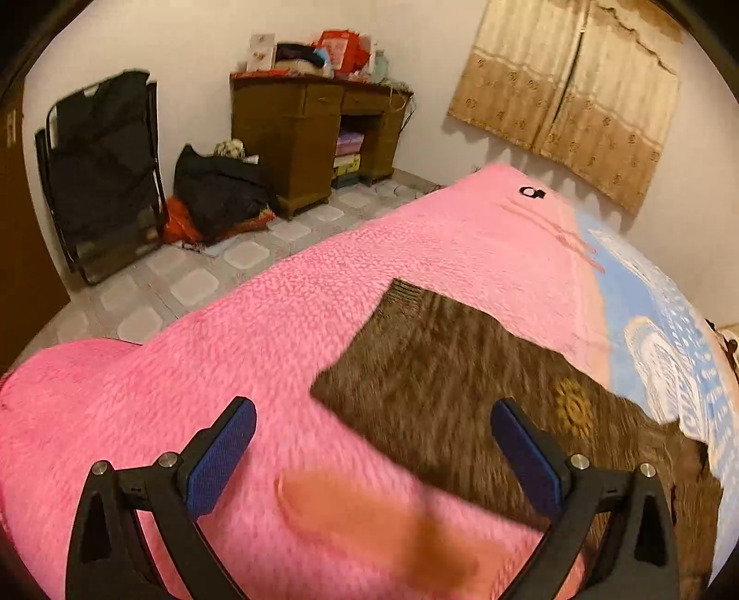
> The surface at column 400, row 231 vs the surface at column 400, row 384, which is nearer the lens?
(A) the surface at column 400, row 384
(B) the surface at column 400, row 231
(A) the surface at column 400, row 384
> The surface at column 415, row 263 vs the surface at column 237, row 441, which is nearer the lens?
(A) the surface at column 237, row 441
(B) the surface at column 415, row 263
(A) the surface at column 237, row 441
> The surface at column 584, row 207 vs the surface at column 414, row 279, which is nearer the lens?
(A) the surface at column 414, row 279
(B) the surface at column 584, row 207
(A) the surface at column 414, row 279
